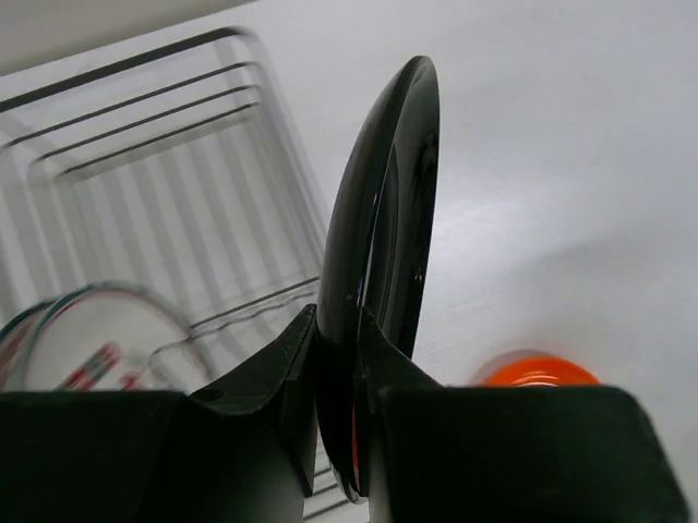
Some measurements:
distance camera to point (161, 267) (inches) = 17.0
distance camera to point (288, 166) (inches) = 17.6
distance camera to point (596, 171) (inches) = 17.8
